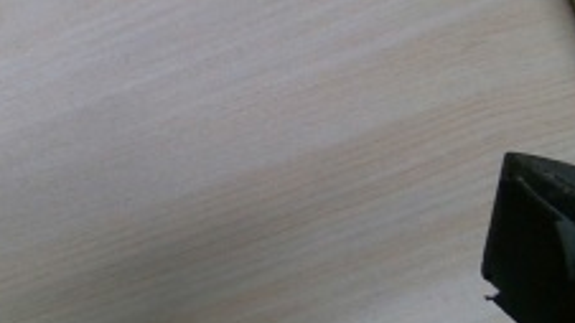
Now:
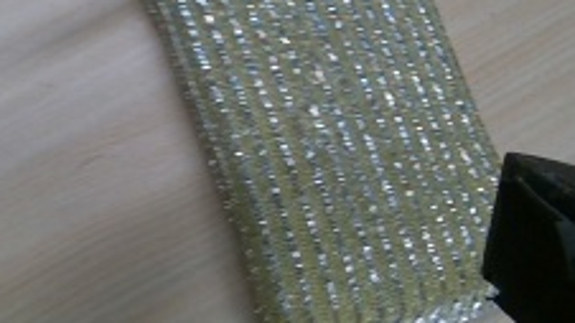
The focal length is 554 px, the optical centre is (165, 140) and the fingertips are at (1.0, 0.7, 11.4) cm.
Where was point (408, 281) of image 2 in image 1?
out of view
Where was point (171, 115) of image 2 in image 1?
[552, 13]
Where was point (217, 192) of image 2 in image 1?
out of view
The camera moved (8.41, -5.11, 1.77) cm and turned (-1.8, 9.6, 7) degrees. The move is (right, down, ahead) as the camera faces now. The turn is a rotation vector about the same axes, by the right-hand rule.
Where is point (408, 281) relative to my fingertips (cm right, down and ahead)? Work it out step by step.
In image 1: out of view, so can't triangulate
Depth by eye ~ 16.0 cm
Right of the camera = (x - centre x) * depth / focal length = (408 - 165) * 16.0 / 554 = 7.0 cm
Down from the camera = (y - centre y) * depth / focal length = (281 - 140) * 16.0 / 554 = 4.1 cm
From the fingertips = (right, down, depth) - fingertips = (7.0, 4.1, 16.0) - (1.0, 0.7, 11.4) = (6.0, 3.4, 4.6) cm
Is that point where the fingertips would close? no
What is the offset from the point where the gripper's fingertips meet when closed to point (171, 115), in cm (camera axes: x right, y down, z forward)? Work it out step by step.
In image 1: (552, 13)
Lens distortion: small
With the camera's turn undone = (552, 13) rotated by (1.8, -9.6, -7) degrees = (413, -30)
Disparity in x = 413 - 171 = 242 px
Pixels from centre = 413 - 165 = 248 px
Depth = (focal length * move right - pixels from centre * move ahead) / disparity = (554 * 8.41 - 248 * 1.77) / 242 = (4659.14 - 438.96) / 242 = 4220.18 / 242 = 17.4 cm
Right of the camera = (x - centre x) * depth / focal length = (171 - 165) * 17.4 / 554 = 0.2 cm
Down from the camera = (y - centre y) * depth / focal length = (115 - 140) * 17.4 / 554 = -0.8 cm
From the fingertips = (right, down, depth) - fingertips = (0.2, -0.8, 17.4) - (1.0, 0.7, 11.4) = (-0.8, -1.5, 6.0) cm
Is that point where the fingertips would close? no
